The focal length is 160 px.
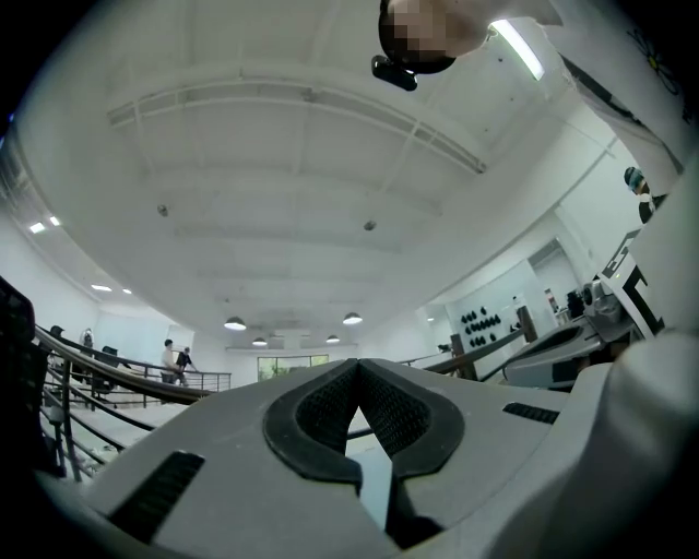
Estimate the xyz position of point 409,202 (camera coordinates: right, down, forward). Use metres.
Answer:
(0.992, -1.364, 2.690)

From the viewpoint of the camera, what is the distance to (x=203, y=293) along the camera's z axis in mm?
3833

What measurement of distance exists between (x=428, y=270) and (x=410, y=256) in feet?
2.187

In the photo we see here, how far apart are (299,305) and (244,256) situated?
247.1 centimetres

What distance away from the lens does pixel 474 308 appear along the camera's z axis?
3.944 m

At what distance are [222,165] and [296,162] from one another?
111.2 centimetres

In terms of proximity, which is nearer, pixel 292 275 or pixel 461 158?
pixel 461 158

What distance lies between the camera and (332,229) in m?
3.161

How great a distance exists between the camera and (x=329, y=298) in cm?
549.6

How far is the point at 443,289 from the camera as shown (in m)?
2.995

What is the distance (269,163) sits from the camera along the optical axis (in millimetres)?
1891

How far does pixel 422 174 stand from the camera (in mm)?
2280

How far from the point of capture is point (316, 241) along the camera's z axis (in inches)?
129.55

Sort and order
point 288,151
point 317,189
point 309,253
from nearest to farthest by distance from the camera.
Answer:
point 288,151 < point 317,189 < point 309,253

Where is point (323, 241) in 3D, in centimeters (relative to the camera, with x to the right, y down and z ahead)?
(-59.9, -77.1, 331.4)

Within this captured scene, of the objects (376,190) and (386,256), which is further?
(386,256)

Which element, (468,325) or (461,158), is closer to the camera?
(461,158)

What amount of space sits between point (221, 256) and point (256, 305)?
208.5 centimetres

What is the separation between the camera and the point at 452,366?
91.1 centimetres

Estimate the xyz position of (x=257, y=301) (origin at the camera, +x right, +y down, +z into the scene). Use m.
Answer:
(-2.983, 0.707, 4.698)

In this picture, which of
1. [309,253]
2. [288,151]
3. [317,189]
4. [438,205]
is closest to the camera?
[288,151]

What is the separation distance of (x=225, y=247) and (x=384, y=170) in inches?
134.55

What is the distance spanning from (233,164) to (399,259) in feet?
12.912
